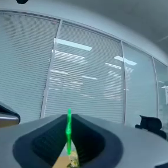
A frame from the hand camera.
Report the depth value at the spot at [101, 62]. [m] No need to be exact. 1.18 m
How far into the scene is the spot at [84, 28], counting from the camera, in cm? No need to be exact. 116 cm
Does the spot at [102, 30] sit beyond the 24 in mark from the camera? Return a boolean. true
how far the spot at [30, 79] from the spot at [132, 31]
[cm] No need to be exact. 213 cm
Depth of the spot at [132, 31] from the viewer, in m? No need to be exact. 1.66 m
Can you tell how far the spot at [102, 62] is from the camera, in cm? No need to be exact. 119 cm
